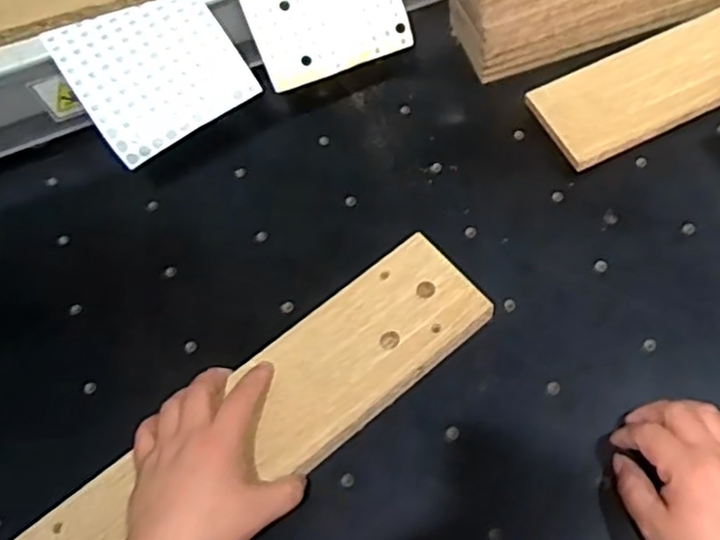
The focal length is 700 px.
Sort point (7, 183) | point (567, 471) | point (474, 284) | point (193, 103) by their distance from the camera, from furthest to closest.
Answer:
1. point (7, 183)
2. point (193, 103)
3. point (474, 284)
4. point (567, 471)

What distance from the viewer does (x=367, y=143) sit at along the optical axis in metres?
0.645

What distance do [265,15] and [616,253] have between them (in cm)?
35.8

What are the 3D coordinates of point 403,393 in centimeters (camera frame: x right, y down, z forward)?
(3.4, 9.1, 51.7)

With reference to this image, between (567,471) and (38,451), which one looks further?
(38,451)

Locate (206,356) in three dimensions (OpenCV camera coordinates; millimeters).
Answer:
(-117, 67, 565)

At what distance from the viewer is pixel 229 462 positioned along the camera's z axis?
458 millimetres

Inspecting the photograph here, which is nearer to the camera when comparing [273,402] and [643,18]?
[273,402]

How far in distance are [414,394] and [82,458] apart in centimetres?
25.0

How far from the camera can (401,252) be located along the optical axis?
21.86 inches

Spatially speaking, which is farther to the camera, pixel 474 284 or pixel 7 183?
pixel 7 183

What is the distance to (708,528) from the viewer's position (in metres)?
0.392

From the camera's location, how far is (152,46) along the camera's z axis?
0.601 metres

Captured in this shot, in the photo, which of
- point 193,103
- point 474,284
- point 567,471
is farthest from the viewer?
point 193,103

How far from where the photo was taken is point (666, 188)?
0.568m

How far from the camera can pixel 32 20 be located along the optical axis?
602 mm

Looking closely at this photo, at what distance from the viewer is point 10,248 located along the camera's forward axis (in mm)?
634

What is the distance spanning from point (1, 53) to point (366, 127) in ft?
1.004

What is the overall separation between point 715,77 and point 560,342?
28.5cm

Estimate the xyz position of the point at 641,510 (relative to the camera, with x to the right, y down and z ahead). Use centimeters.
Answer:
(17.6, 15.1, 42.2)

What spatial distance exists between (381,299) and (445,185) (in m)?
0.133

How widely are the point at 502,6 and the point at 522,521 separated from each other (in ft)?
1.348

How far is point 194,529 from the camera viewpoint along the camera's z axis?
0.431 m
